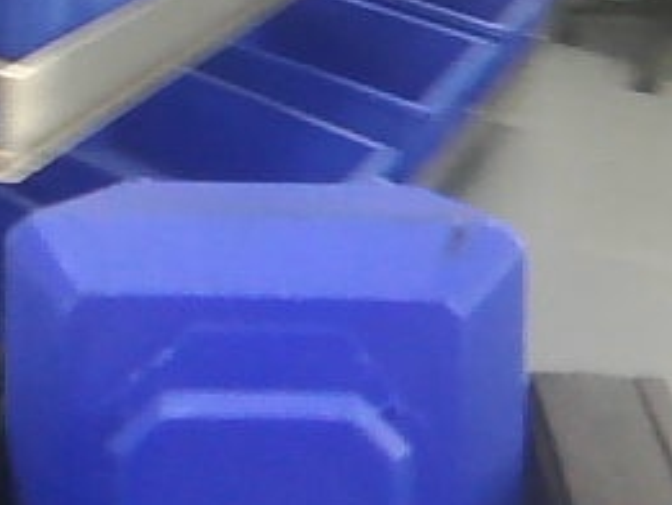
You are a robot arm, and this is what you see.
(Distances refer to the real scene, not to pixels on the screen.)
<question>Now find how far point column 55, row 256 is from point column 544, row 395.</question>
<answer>It's about 42 mm.</answer>
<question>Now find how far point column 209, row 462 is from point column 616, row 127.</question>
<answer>It's about 3162 mm.</answer>
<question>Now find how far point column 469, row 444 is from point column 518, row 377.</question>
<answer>It's about 9 mm.</answer>
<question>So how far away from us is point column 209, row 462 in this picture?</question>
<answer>Point column 209, row 462 sits about 94 mm away.</answer>
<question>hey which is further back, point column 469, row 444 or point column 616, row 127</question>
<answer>Point column 616, row 127 is the more distant one.</answer>
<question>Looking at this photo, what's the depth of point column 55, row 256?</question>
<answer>Roughly 99 mm from the viewpoint.</answer>
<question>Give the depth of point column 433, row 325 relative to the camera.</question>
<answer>It's 96 mm away.</answer>
